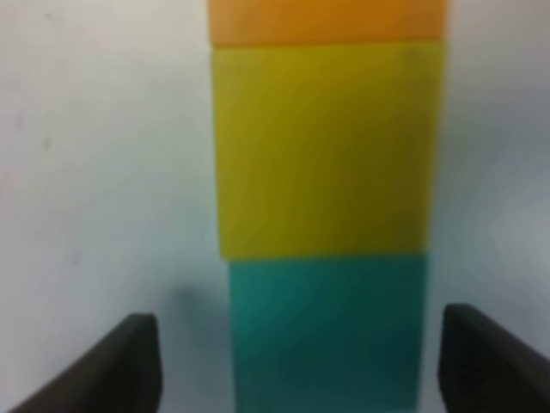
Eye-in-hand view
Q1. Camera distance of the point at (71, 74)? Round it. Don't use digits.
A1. Twelve centimetres.

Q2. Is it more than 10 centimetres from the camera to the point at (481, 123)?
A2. Yes.

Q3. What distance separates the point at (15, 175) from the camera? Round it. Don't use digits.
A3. Thirteen centimetres.

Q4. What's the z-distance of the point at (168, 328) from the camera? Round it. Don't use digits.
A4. Fourteen centimetres.

